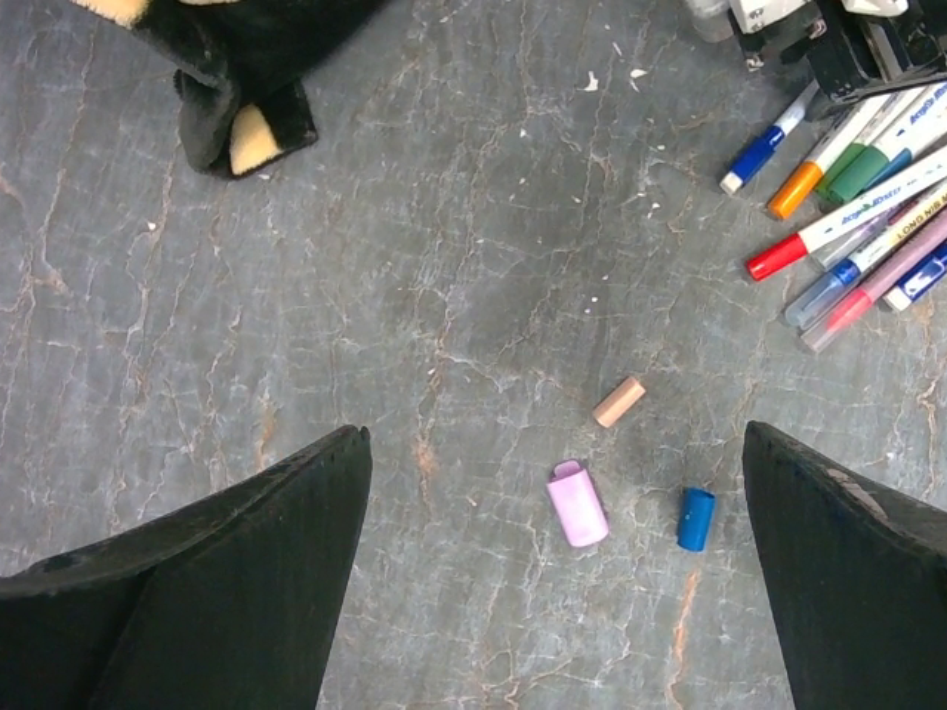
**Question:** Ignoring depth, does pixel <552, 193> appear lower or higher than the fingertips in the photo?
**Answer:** higher

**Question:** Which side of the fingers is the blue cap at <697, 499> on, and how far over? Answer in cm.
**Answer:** right 7.5 cm

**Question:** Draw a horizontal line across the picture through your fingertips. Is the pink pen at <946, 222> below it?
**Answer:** no

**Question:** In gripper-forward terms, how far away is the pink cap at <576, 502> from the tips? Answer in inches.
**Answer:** 3.1 in

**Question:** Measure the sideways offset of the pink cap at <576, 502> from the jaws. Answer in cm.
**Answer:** right 1.0 cm

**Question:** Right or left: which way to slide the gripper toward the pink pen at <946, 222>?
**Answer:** right

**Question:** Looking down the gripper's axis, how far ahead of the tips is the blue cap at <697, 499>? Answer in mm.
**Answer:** 78 mm

